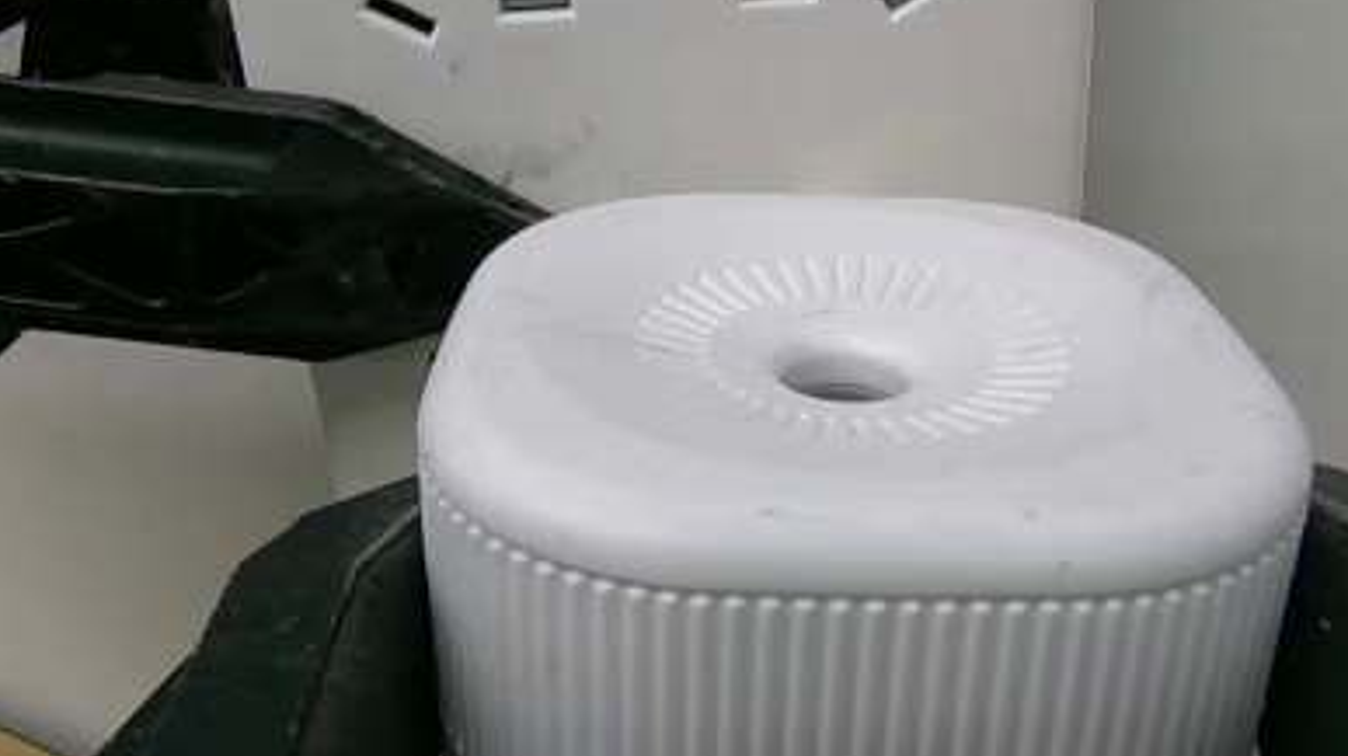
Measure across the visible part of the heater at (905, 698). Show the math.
Physical size ≈ 5.0 cm
Edge pixels: (440, 698), (1262, 698)
Size in the image = 1262 - 440 = 822 px
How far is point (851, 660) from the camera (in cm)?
7.2
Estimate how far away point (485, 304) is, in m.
0.099
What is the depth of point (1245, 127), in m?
0.181
